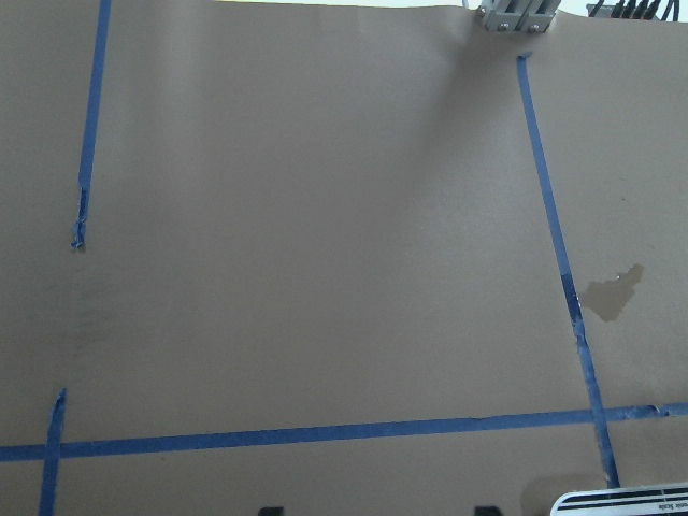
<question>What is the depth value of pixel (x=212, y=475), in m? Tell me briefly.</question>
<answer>The distance between the lens and pixel (x=212, y=475) is 0.346m.</answer>
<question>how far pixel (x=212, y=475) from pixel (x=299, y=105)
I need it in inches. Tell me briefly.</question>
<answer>From pixel (x=212, y=475) to pixel (x=299, y=105) it is 12.3in.</answer>
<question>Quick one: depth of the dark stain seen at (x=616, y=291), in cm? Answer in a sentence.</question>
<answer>The range from the camera to the dark stain seen at (x=616, y=291) is 42.7cm.</answer>
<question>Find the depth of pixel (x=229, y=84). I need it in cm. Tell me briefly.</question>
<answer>In camera coordinates, pixel (x=229, y=84) has a depth of 45.2cm.</answer>
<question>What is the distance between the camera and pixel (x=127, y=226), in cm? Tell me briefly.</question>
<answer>From the lens, pixel (x=127, y=226) is about 39.8cm away.</answer>
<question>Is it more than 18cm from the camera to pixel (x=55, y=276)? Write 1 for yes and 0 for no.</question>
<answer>1</answer>
